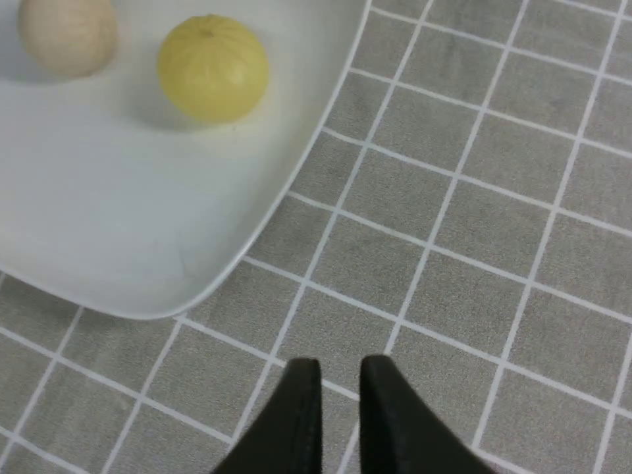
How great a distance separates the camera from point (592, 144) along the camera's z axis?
29.9cm

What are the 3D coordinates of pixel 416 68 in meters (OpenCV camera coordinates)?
(0.054, -0.090, 0.323)

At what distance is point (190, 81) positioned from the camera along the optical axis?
0.286m

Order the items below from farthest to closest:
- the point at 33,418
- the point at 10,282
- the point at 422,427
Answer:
the point at 10,282, the point at 33,418, the point at 422,427

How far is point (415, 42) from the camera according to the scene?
329mm

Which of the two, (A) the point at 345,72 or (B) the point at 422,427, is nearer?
(B) the point at 422,427

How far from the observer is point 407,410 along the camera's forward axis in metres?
0.091

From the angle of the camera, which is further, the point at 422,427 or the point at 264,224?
the point at 264,224

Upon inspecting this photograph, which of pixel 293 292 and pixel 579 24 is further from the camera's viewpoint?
pixel 579 24

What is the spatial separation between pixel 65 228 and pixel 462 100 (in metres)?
0.216

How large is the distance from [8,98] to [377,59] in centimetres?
20.7

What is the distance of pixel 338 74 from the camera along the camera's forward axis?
303 millimetres

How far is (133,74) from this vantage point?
33.5 cm

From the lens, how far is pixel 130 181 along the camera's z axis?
0.313 m

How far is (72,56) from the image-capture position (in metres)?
0.324

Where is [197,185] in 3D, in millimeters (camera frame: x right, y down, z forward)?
(-61, -27, 308)

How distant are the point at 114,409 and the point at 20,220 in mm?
112

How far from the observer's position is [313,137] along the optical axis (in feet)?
0.957

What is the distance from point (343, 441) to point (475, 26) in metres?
0.228

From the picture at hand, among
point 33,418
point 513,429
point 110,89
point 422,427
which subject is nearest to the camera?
point 422,427

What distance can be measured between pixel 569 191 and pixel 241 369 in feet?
0.587

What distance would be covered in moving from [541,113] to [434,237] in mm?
87

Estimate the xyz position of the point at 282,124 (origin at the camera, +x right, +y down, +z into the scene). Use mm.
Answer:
(-17, -59, 312)
